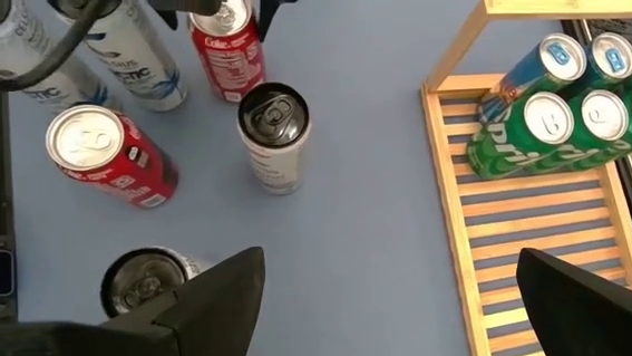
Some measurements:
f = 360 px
(1) Reading the scene right to left like a line of text, which comes first, the green Sprite can at column 531, row 128 or the silver can at column 273, row 113?
1: the silver can
2: the green Sprite can
Solution: 2: the green Sprite can
(2) Mirror the photo across its vertical centre line. From the silver can at column 273, row 113, which way is the green Sprite can at column 531, row 128 now, left or right?
1: right
2: left
Solution: 2: left
